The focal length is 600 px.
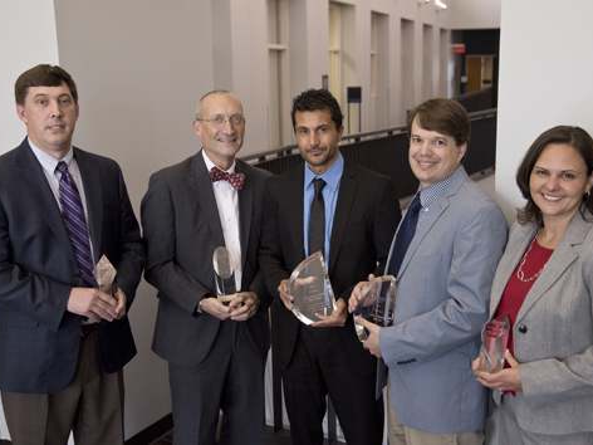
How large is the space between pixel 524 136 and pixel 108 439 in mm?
2181

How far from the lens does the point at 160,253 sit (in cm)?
261

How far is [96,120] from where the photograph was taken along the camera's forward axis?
3.18 m

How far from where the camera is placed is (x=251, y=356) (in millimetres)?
2730

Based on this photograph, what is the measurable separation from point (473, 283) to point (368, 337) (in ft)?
1.41

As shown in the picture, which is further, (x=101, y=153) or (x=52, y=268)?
(x=101, y=153)

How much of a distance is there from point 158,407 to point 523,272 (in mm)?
2586

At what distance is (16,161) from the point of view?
7.79 ft

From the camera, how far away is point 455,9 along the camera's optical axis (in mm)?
20329

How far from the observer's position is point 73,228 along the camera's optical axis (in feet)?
8.08

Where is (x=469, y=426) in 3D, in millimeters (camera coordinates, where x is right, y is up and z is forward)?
(589, -695, 2040)

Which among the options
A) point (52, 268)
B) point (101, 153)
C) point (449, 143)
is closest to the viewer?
point (449, 143)

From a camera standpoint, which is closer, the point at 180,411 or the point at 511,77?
the point at 511,77

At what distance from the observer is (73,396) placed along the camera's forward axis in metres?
2.52

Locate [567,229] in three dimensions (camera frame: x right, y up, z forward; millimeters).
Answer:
(823, -21, 1816)

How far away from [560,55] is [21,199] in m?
2.08

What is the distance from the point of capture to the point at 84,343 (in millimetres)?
2499

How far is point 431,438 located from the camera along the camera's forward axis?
2.08m

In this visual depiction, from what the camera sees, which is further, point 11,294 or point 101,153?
point 101,153

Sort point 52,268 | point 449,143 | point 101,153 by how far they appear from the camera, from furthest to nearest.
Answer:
point 101,153, point 52,268, point 449,143

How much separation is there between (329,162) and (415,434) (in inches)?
43.1

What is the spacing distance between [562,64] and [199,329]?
1.78 metres

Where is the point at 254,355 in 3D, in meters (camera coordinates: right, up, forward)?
(-0.19, -0.60, 2.74)
